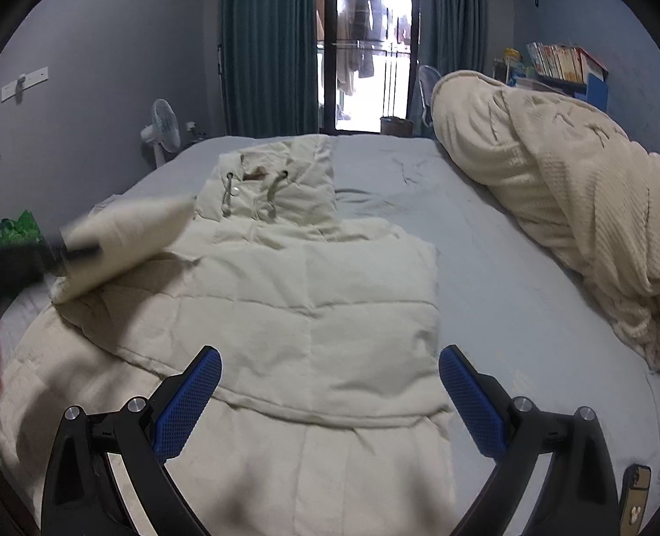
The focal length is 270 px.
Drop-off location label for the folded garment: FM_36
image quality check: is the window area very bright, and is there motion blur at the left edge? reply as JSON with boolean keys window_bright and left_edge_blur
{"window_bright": true, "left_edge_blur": true}

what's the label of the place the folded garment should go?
The folded garment should go to FM_36.

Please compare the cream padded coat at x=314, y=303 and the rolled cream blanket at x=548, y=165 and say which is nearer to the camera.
The cream padded coat.

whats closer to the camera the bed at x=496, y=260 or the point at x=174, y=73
The bed at x=496, y=260.

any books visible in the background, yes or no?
Yes, there's a row of books at the upper right.

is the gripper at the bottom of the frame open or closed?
It's open, with the two jaws wide apart.

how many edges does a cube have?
12 edges

